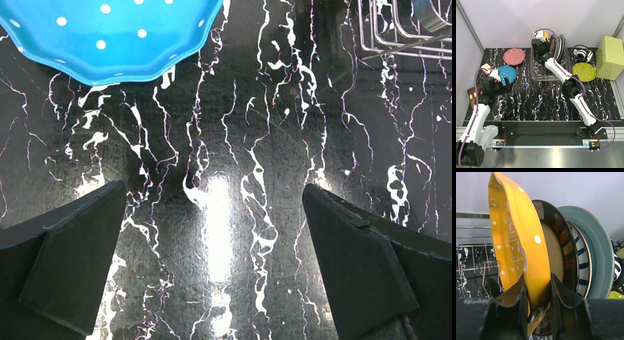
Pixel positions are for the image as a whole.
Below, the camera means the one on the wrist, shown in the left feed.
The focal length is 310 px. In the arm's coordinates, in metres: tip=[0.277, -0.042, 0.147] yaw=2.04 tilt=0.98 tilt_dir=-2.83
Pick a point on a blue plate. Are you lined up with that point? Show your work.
Blue plate: at (106, 13)
Spot straight below the gripper: (182, 187)
Offset right in the image ≈ -0.071 m
Offset up in the image ≈ 0.149 m
Image right, in the arm's axes = (cos(yaw), sin(yaw)) = (cos(2.04), sin(2.04)) = (-0.452, 0.892)
Image up, in the arm's axes = (-sin(yaw), cos(yaw)) = (-0.892, -0.452)
Move = offset right × image right + offset up × image up = -0.071 × (-0.452, 0.892) + 0.149 × (-0.892, -0.452) = (-0.101, -0.131) m
Target = tip + move = (0.277, -0.042) + (-0.101, -0.131) = (0.176, -0.173) m
Distance to move = √((-0.101)² + (-0.131)²) = 0.165 m
Lined up (within 0.02 m)? 0.165 ≥ 0.02, so no
